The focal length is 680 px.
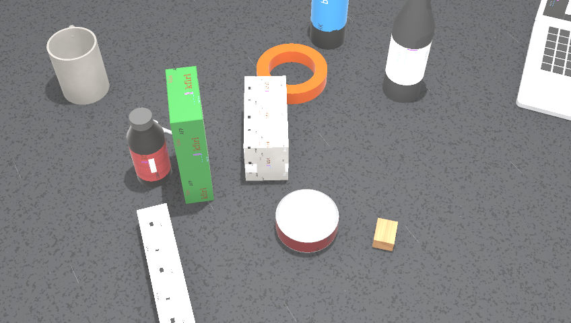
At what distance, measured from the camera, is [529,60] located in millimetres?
1116

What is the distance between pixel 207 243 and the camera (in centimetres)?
91.4

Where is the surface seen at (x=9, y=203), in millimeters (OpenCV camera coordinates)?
(-389, 59, 952)

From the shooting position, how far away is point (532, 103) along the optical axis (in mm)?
1058

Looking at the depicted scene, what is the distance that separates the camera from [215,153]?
39.71 inches

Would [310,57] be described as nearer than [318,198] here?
No

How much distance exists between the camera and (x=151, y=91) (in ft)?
3.56

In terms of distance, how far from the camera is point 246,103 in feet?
3.17

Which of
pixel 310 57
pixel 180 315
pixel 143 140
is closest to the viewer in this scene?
pixel 180 315

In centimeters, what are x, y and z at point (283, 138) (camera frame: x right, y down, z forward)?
(-0.3, -3.1, 92.6)

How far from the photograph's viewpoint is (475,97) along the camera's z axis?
1.08 meters

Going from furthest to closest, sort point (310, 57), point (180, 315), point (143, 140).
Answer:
point (310, 57) > point (143, 140) > point (180, 315)

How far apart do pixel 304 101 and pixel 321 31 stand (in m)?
0.13

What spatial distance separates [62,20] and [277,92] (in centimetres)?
45.8

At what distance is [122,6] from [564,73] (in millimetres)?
767

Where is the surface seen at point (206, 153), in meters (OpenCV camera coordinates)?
(-0.102, -0.010, 0.872)

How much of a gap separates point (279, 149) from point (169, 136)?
0.657 ft

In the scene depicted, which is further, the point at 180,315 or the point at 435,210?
the point at 435,210

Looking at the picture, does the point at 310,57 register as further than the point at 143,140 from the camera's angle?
Yes

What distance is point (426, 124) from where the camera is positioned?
1.05 m

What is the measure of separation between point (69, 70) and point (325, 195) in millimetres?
427

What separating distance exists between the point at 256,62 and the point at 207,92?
104 millimetres

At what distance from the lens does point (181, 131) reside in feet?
2.72
